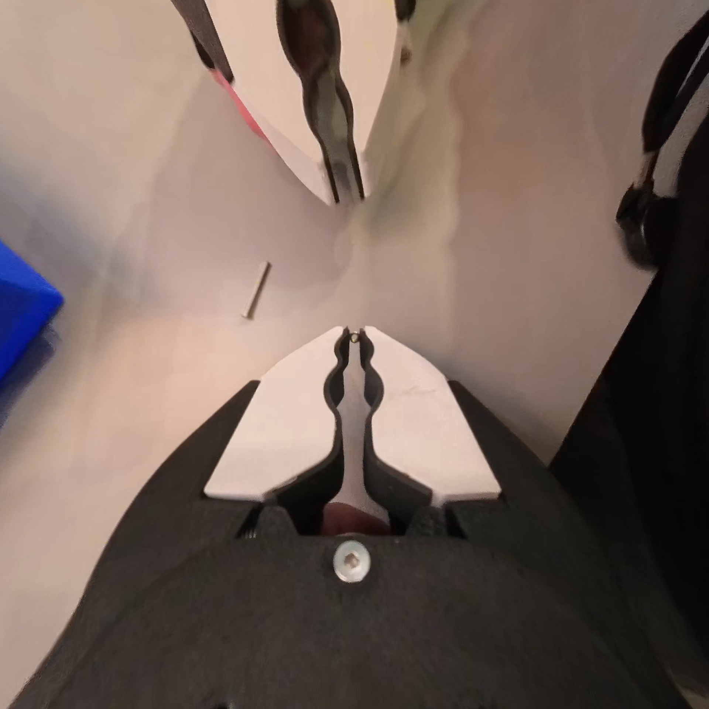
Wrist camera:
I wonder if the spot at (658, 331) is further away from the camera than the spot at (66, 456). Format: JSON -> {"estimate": false}
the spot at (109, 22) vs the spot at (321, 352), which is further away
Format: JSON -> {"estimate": "spot at (109, 22)"}
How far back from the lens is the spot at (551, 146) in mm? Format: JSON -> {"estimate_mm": 166}
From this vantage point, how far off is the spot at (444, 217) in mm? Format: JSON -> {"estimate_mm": 170}
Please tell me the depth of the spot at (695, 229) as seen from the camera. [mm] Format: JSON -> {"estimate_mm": 133}
